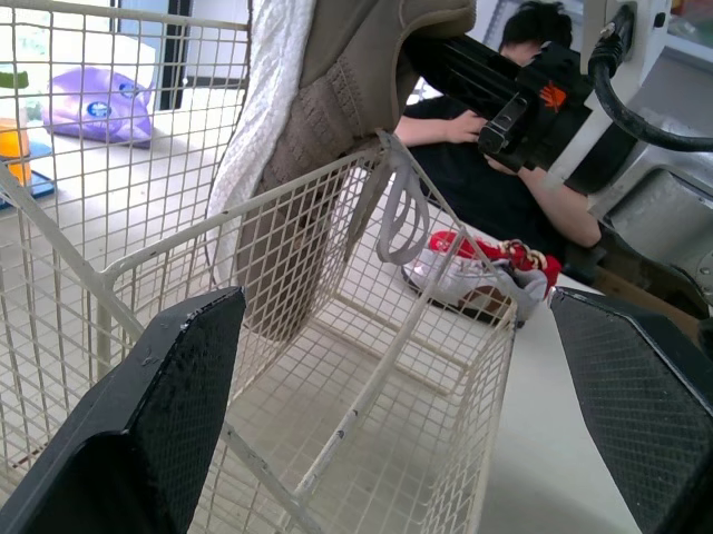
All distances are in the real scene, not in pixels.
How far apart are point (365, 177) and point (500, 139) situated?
8.3cm

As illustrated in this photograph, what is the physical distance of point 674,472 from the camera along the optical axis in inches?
2.42

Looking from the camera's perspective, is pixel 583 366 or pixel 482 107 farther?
pixel 482 107

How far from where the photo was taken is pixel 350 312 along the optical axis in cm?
42.8

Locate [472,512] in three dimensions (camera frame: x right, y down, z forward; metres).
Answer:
(0.047, 0.101, 0.175)

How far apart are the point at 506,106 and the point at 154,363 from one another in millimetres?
214

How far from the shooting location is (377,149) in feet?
0.809

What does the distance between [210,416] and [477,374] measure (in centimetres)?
32.0

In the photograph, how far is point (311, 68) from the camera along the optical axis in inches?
8.66

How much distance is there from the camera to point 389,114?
0.764 feet

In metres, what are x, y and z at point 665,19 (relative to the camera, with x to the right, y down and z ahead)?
(0.134, -0.106, 0.188)

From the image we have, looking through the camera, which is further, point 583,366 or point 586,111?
point 586,111

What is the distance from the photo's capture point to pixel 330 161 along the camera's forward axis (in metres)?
0.242

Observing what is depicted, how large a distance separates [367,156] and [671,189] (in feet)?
0.499

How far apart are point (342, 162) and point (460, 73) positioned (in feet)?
0.265

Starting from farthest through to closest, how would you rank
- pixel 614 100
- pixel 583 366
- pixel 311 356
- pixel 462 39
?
pixel 311 356, pixel 462 39, pixel 614 100, pixel 583 366

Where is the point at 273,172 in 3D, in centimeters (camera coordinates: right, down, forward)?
(-4.6, -5.1, 24.5)

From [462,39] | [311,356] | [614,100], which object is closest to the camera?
[614,100]

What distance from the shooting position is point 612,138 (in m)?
0.215

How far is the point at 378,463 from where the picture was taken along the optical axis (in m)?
0.305

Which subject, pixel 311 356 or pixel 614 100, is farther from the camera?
pixel 311 356

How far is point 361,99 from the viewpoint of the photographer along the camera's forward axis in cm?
22.4

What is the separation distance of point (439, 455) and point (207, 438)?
29.0 centimetres
